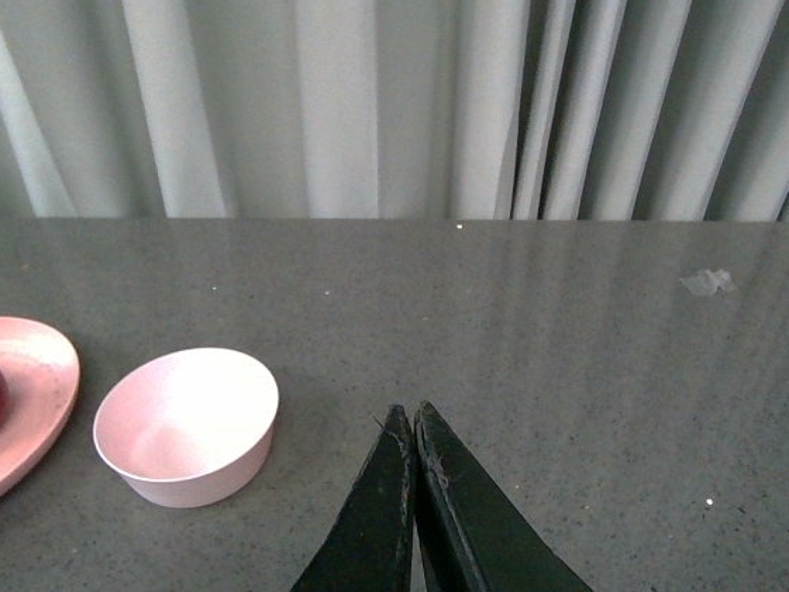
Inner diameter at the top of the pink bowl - 115 millimetres
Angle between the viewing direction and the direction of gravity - 57 degrees
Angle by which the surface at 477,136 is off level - 83 degrees
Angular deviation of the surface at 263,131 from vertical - 3 degrees
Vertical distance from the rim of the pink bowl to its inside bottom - 38 millimetres
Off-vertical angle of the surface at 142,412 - 37 degrees
